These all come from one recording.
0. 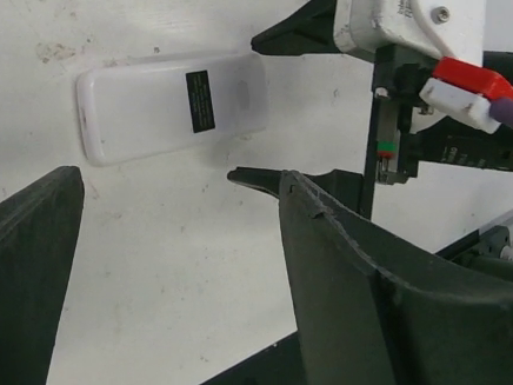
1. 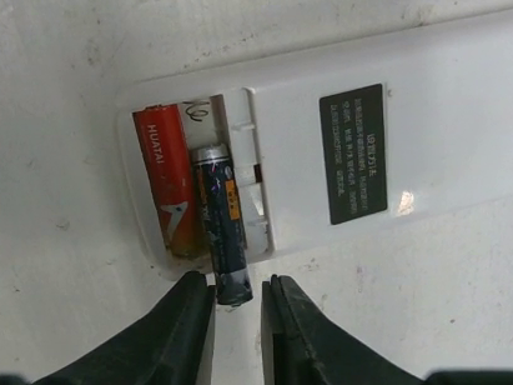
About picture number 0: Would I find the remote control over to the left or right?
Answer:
left
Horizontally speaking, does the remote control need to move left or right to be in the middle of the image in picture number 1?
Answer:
left
